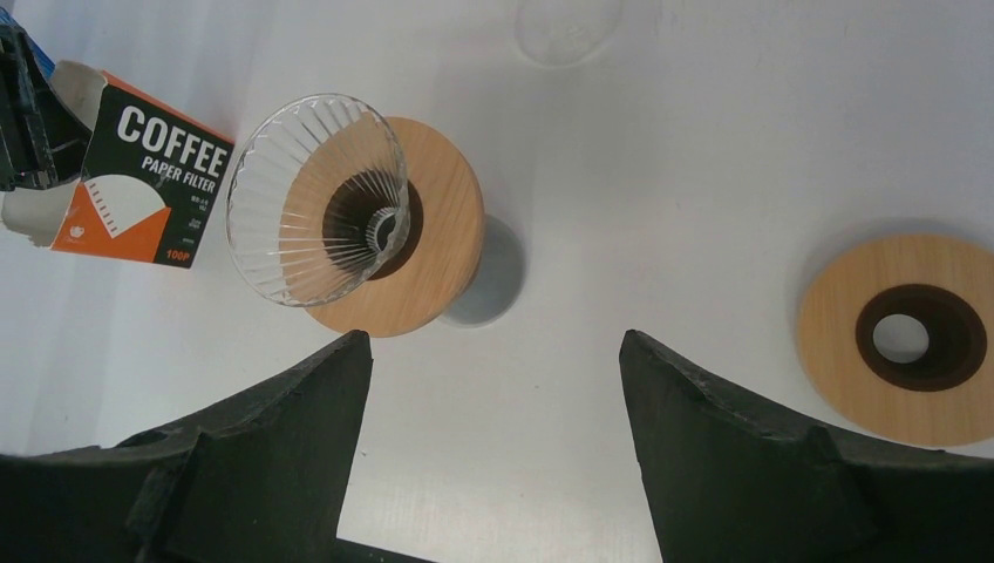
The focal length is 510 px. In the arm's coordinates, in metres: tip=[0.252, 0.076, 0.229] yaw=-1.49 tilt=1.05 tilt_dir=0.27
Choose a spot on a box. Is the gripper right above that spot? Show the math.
Box: at (129, 214)
Where the gripper would land: (597, 343)
Error right in the image ~ -0.379 m
Error up in the image ~ 0.107 m
Image right, in the arm's axes = (cos(yaw), sin(yaw)) = (cos(-1.49), sin(-1.49)) = (0.081, -0.997)
Image up, in the arm's axes = (-sin(yaw), cos(yaw)) = (0.997, 0.081)
Move = error right * image right + error up * image up = -0.379 * (0.081, -0.997) + 0.107 * (0.997, 0.081) = (0.076, 0.387) m
New position = tip + move = (0.252, 0.076) + (0.076, 0.387) = (0.328, 0.463) m
Distance to move = sqrt(0.076**2 + 0.387**2) = 0.394 m
Lined up (within 0.02 m)? 0.394 >= 0.02, so no
